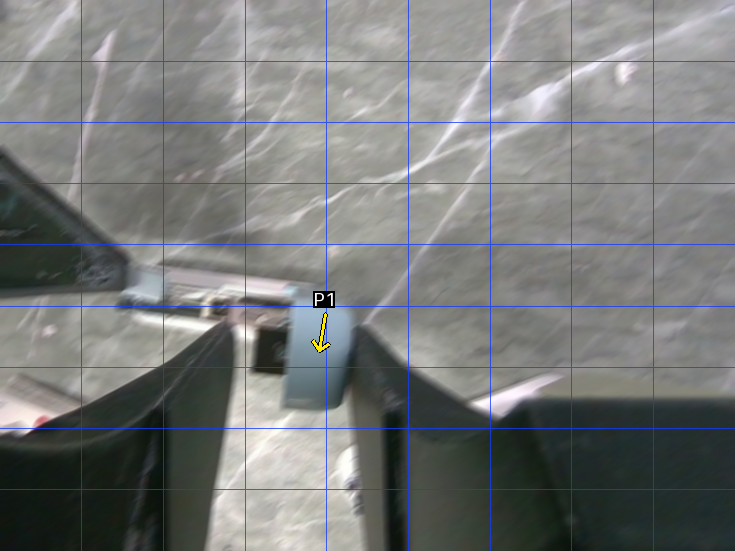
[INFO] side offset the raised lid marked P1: Right by 0.8 centimetres.
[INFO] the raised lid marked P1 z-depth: 12.4 centimetres.
